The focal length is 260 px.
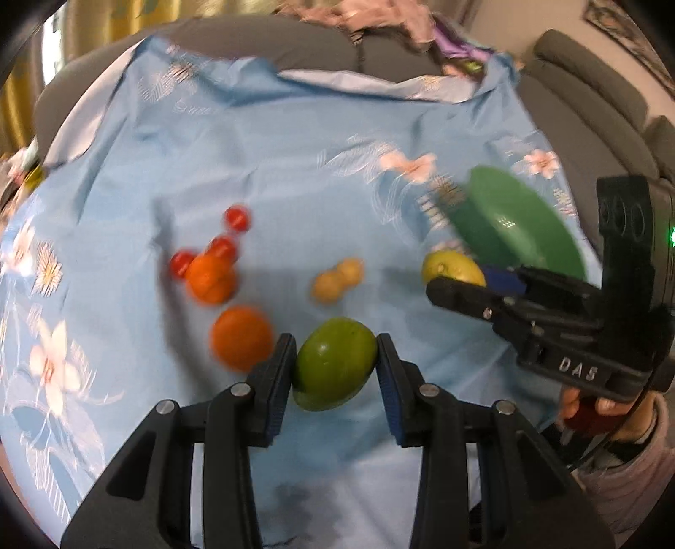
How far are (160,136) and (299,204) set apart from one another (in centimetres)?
25.6

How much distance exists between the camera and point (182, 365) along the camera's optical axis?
0.480ft

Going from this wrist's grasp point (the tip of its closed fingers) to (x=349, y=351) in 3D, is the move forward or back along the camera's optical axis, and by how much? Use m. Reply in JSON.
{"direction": "back", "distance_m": 0.031}

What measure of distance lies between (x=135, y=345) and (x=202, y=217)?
0.468 ft

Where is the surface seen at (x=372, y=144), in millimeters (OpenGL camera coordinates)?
(46, 178, -317)

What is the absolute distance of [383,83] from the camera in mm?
462

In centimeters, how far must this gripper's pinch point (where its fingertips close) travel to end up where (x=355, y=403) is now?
7.7

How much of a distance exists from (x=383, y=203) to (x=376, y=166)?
0.053 m

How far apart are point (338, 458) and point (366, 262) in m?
0.177

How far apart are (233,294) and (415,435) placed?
0.603 feet

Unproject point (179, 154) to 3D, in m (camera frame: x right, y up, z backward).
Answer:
(-0.201, 0.153, -0.255)

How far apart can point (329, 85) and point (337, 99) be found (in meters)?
0.037

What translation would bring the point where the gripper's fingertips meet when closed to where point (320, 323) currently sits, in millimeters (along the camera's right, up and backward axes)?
(-14, -4, -78)

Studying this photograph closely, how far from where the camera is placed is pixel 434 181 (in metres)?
0.359

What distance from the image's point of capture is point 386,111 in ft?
1.557

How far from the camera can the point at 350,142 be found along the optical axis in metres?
0.366

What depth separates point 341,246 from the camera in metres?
0.256

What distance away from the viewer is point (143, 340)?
0.485 feet

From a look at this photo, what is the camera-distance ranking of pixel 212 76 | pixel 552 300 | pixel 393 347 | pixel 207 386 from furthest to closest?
pixel 212 76, pixel 207 386, pixel 552 300, pixel 393 347

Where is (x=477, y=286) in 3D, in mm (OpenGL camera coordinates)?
(74, -5, -124)

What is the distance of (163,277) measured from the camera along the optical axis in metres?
0.175

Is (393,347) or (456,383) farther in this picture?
(456,383)

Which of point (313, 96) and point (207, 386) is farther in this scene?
point (313, 96)

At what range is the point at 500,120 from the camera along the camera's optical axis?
559 mm

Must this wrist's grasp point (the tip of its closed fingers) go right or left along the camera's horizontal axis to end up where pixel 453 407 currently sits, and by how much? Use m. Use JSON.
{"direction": "right", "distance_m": 0.035}

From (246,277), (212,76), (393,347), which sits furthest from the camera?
(212,76)
